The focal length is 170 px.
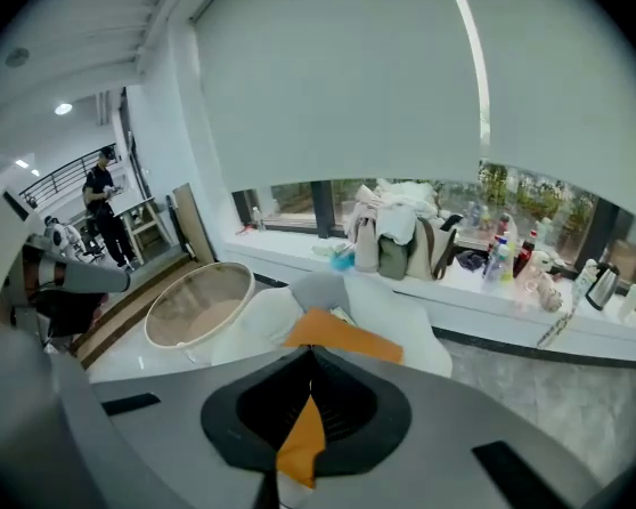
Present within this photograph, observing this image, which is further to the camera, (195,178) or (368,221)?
(195,178)

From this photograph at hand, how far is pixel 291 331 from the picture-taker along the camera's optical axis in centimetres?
63.0

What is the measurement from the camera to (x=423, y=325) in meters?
0.619

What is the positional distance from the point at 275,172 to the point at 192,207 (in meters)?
1.113

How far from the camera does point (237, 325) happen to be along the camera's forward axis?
0.573 m

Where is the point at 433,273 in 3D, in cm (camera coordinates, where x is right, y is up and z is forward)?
(48.1, -7.4, 63.7)

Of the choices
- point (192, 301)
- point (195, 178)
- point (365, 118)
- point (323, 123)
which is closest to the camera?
point (365, 118)

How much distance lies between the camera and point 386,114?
598mm

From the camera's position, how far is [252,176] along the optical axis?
1154 mm

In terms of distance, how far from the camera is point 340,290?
0.781m

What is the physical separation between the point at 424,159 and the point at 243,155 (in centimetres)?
114.3

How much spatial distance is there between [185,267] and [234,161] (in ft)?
5.002

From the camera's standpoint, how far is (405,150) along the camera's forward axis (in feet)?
2.109

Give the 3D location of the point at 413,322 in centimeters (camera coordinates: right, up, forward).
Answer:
(39.8, -27.8, 63.4)

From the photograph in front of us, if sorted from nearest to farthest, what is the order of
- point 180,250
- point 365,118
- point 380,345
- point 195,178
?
point 380,345 → point 365,118 → point 195,178 → point 180,250

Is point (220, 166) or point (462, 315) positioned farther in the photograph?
point (220, 166)

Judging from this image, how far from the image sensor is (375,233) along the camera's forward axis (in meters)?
0.711

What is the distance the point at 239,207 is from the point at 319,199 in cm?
91.0

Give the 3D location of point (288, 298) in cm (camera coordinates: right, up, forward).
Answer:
(-12.5, -18.9, 71.4)

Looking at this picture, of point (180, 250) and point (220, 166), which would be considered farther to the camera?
point (180, 250)

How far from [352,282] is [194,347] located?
28.97 inches

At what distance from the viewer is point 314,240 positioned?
3.824 feet

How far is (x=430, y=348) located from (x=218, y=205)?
175.2 centimetres
